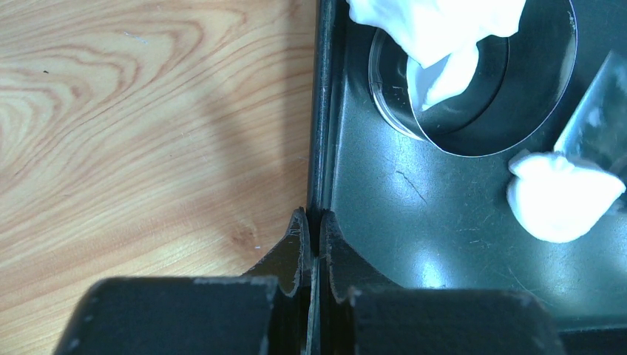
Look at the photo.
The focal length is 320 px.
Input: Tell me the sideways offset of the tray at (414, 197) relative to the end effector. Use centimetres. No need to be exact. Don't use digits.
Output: right five centimetres
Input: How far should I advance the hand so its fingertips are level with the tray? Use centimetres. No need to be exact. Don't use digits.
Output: two centimetres
